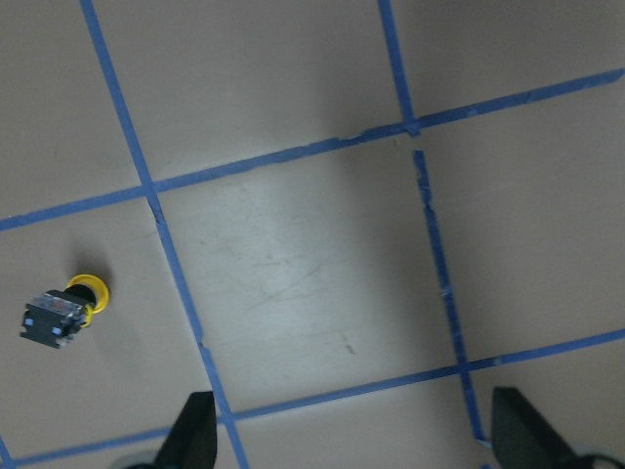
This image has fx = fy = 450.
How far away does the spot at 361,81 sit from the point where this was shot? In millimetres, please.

About 382 mm.

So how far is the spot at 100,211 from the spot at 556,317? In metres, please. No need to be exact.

0.43 m

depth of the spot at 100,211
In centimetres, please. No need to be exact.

The camera is 41 cm from the spot at 100,211.

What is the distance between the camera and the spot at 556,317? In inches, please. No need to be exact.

About 17 in from the camera.

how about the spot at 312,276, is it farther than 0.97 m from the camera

no

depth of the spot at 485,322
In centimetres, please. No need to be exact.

It's about 43 cm away.

